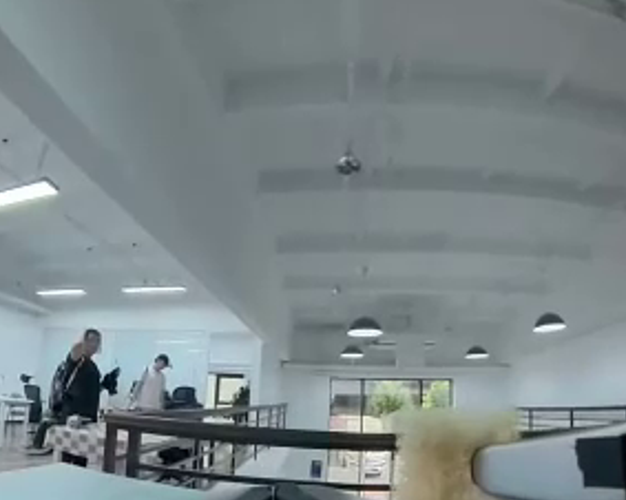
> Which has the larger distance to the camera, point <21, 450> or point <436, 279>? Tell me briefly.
Farther: point <436, 279>
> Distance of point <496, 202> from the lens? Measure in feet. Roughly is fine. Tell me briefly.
Around 14 ft.
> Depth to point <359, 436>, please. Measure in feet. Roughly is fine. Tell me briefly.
Approximately 4 ft.
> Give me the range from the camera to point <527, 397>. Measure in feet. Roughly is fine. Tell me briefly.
Somewhere near 17 ft.
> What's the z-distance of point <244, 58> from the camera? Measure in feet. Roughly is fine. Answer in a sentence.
The camera is 9 ft from point <244, 58>.
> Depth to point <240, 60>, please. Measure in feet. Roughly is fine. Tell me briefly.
Close to 9 ft.
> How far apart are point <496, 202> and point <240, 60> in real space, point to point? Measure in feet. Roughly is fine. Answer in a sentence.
The distance is about 12 ft.
